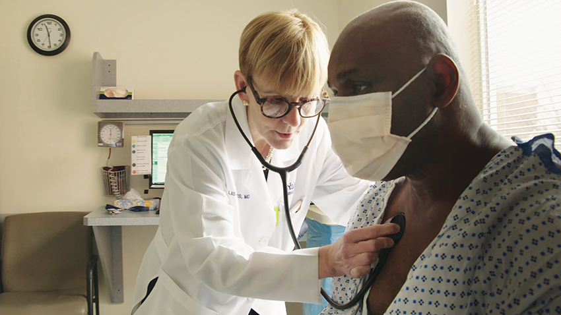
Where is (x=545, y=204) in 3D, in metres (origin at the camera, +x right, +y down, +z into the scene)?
(0.33, 0.06, 0.46)

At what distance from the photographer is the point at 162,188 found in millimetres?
2854

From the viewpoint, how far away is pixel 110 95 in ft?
8.62

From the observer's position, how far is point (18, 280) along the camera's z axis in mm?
2559

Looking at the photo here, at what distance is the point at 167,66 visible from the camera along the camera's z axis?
116 inches

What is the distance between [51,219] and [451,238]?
287 cm

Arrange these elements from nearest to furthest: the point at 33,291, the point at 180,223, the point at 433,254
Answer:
1. the point at 433,254
2. the point at 180,223
3. the point at 33,291

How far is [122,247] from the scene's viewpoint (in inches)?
114

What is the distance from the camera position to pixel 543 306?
16.8 inches

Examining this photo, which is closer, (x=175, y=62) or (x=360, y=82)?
(x=360, y=82)

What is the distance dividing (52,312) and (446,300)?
2.41 metres

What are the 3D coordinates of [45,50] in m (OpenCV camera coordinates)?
(-1.75, -0.80, 2.79)

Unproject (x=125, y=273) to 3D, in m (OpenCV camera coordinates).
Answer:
(-1.21, 0.91, 2.91)

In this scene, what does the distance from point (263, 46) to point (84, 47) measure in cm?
240

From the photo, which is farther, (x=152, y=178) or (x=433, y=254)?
(x=152, y=178)

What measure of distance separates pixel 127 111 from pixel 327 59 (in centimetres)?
194

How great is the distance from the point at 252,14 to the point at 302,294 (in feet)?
8.71

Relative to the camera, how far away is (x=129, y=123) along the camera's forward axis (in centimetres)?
289

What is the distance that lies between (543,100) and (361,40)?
1087 millimetres

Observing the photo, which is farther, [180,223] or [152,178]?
[152,178]

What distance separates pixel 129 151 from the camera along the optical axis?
2.91 metres

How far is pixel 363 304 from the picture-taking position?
756mm

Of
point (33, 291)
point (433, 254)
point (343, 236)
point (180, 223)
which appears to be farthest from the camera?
point (33, 291)
